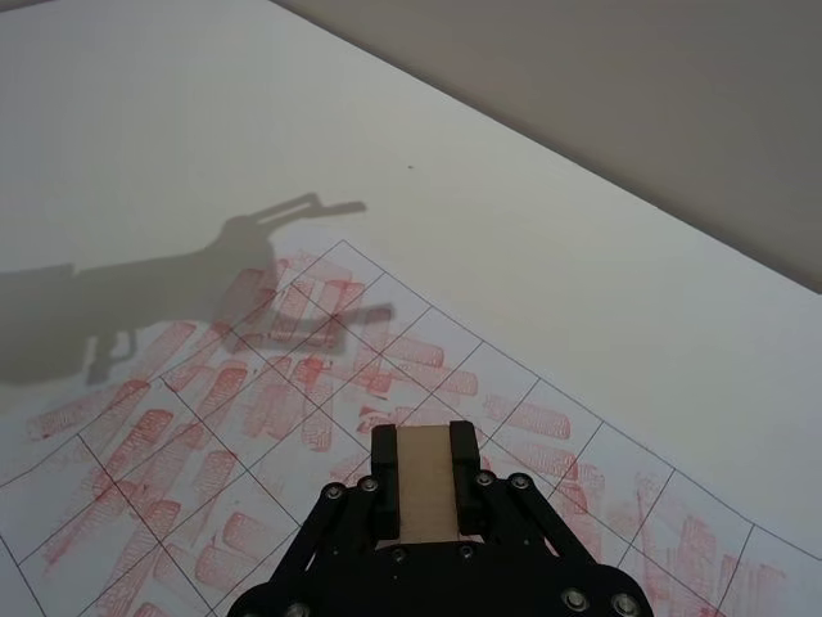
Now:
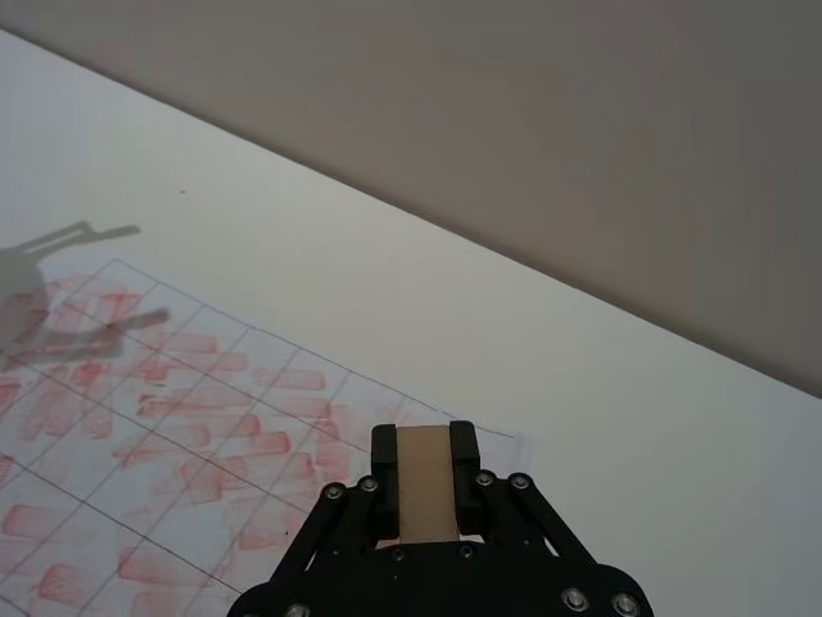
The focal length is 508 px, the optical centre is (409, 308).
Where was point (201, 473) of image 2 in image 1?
hidden
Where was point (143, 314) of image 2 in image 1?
[367, 307]
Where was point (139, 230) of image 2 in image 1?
[365, 208]
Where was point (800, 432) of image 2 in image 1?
out of view
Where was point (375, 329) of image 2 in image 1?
[636, 369]
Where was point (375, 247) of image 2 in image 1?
[636, 257]
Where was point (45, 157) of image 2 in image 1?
[282, 122]
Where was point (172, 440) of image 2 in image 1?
hidden
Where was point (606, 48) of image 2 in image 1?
out of view
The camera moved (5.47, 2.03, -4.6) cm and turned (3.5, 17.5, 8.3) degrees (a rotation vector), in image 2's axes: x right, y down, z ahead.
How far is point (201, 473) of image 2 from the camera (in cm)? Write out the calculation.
In image 1: hidden, so can't triangulate
Depth ≈ 22.7 cm
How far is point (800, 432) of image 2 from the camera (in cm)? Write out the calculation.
In image 1: out of view, so can't triangulate
Depth ≈ 28.0 cm
